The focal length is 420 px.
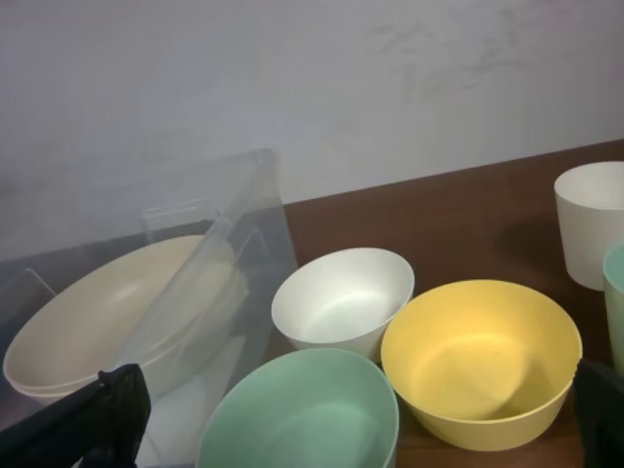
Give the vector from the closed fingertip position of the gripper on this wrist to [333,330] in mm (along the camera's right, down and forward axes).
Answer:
(11, 51, 278)

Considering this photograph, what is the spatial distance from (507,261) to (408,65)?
0.29 metres

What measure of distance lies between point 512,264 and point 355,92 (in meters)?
0.31

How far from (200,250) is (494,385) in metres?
0.22

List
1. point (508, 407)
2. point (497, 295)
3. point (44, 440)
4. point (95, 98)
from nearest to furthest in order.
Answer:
point (44, 440) → point (508, 407) → point (497, 295) → point (95, 98)

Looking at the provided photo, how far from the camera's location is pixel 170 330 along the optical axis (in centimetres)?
25.5

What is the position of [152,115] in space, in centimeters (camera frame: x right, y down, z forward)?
(-22.7, -17.1, 62.7)

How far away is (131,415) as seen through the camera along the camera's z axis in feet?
0.31

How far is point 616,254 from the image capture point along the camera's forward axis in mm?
235

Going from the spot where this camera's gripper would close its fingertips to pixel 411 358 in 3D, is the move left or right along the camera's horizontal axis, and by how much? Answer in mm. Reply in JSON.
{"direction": "right", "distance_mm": 64}

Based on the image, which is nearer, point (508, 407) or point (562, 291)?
point (508, 407)

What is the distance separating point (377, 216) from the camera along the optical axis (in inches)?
21.27

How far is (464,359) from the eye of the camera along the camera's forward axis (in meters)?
0.30

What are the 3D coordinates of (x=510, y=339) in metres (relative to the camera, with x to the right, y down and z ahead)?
(0.146, 0.078, 0.298)

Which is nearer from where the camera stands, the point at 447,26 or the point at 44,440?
the point at 44,440

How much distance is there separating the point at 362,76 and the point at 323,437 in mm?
438

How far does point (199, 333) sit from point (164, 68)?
0.43m

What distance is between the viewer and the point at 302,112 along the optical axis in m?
0.59

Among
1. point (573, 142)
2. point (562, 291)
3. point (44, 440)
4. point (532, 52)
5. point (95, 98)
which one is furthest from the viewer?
point (95, 98)

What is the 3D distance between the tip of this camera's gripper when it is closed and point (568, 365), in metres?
0.21

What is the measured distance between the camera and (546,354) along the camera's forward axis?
26.9 centimetres

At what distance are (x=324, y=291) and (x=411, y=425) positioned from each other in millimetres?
153

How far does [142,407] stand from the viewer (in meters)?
0.10

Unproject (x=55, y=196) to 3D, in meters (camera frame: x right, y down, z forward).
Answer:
(-0.420, -0.061, 0.730)

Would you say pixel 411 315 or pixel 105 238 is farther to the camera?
pixel 105 238

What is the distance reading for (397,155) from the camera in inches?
23.33

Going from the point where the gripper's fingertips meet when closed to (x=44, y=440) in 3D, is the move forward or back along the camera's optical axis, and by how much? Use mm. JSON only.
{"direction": "back", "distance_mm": 25}
